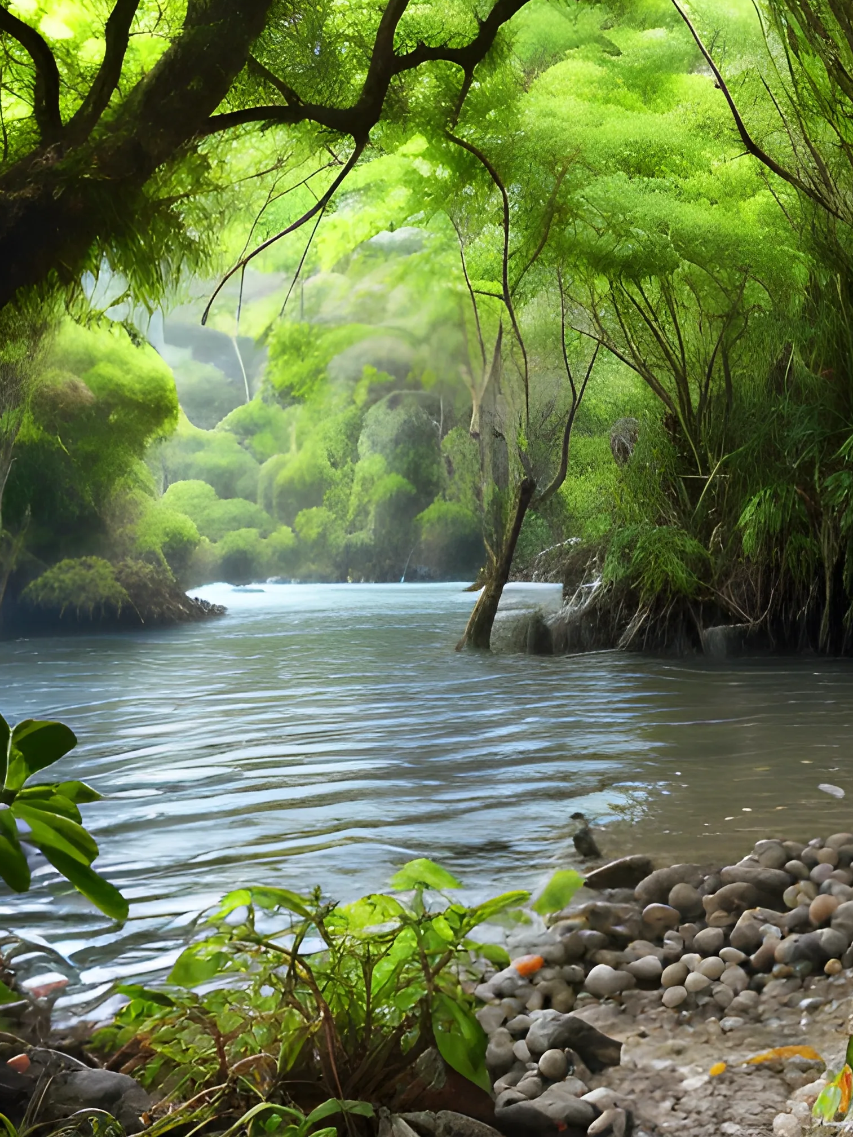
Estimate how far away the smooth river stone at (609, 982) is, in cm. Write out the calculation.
Opposite edges: (584, 981), (635, 981)
Actual size ≈ 9.1 cm
Size in pixels = 635 - 584 = 51 px
Focal length ≈ 1000 px
Depth = focal length * actual size / size in pixels = 1000 * 9.1 / 51 = 178.4 cm
